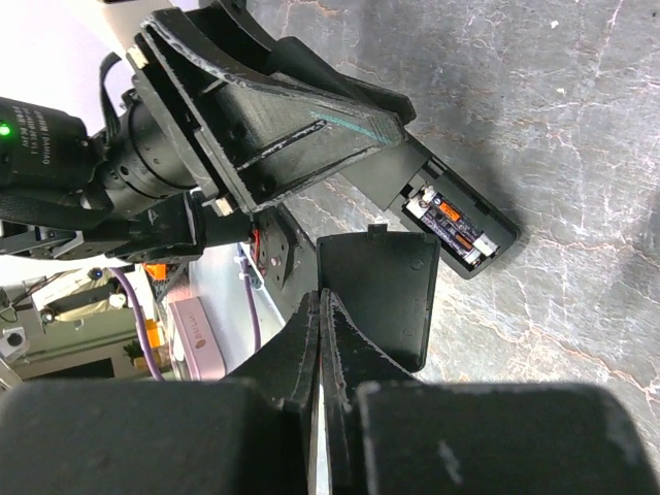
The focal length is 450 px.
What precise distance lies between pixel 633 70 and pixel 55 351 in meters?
6.224

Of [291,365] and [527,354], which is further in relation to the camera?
[527,354]

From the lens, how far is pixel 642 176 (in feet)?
0.522

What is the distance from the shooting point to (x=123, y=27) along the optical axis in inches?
7.99

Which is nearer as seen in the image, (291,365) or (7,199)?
(291,365)

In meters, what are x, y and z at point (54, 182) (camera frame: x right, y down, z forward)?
(-0.146, -0.035, 0.232)

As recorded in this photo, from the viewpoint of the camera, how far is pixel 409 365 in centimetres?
16.0

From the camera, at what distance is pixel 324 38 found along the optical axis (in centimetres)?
32.5

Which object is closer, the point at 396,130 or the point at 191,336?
the point at 396,130

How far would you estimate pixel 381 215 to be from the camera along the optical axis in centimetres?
30.1

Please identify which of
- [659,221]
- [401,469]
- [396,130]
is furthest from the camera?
[396,130]

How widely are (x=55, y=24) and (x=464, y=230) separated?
0.594 meters

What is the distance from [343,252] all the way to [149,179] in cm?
16.3

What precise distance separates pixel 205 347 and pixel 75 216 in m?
0.550

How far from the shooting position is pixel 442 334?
0.268 meters

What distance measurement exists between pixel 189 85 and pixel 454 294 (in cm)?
17.6

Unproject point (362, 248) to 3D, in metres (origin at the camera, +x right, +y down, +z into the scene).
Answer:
(0.010, 0.000, 0.140)

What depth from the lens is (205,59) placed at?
7.68 inches

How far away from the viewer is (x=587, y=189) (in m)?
0.177

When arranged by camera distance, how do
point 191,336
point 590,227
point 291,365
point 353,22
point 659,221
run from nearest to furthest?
point 291,365, point 659,221, point 590,227, point 353,22, point 191,336

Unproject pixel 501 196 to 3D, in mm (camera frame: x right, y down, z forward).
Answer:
(82, -24, 213)

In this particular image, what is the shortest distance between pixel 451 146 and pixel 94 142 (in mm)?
200

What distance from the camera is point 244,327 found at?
622mm
